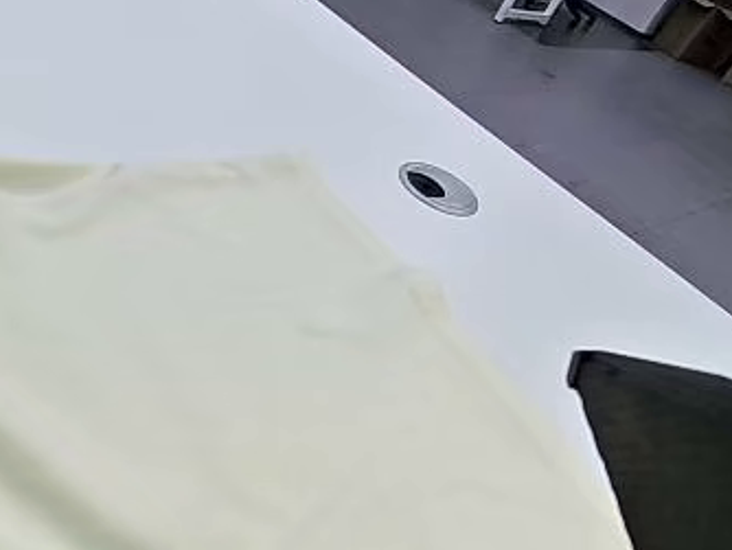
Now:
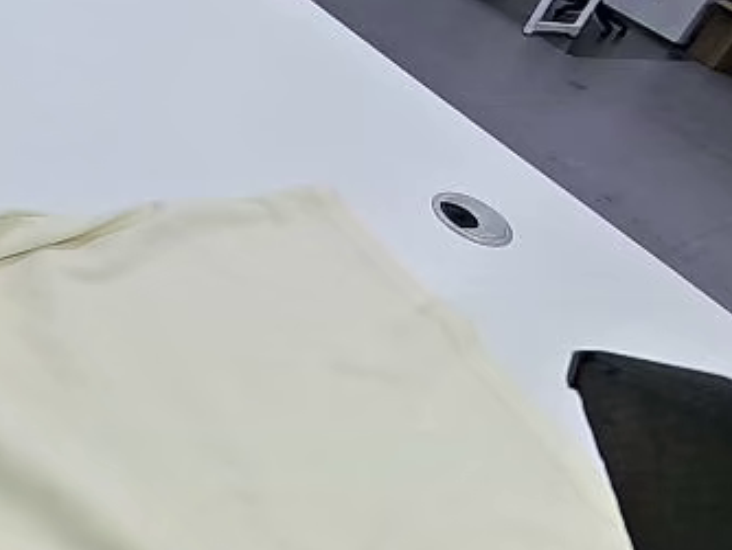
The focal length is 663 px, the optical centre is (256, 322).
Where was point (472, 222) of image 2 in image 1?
[438, 192]
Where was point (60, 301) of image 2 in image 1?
[12, 257]
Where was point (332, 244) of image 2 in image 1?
[297, 208]
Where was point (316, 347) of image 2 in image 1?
[279, 308]
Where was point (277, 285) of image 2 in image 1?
[240, 247]
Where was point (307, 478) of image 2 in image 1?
[268, 436]
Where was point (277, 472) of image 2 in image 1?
[236, 429]
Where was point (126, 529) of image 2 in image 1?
[77, 484]
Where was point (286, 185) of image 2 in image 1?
[251, 149]
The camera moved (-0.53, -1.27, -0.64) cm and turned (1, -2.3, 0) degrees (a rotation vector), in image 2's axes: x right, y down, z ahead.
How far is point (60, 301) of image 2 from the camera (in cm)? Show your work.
Match in image 1: (12, 257)
Lens distortion: small
Corrected for the turn = (12, 257) rotated by (-1, 2.3, 0) degrees = (42, 269)
Parallax in y = 269 - 301 = -32 px
Pixels from centre = 269 - 322 = -53 px
Depth = (focal length * move down - pixels from centre * move ahead) / parallax = (663 * (-1.27) - (-53) * (-0.64)) / (-32) = (-842.01 - 33.92) / (-32) = -875.93 / (-32) = 27.4 cm
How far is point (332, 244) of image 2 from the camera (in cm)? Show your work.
Match in image 1: (297, 208)
Lens distortion: small
Corrected for the turn = (297, 208) rotated by (-1, 2.3, 0) degrees = (324, 220)
Parallax in y = 220 - 244 = -24 px
Pixels from centre = 220 - 322 = -102 px
Depth = (focal length * move down - pixels from centre * move ahead) / parallax = (663 * (-1.27) - (-102) * (-0.64)) / (-24) = (-842.01 - 65.28) / (-24) = -907.29 / (-24) = 37.8 cm
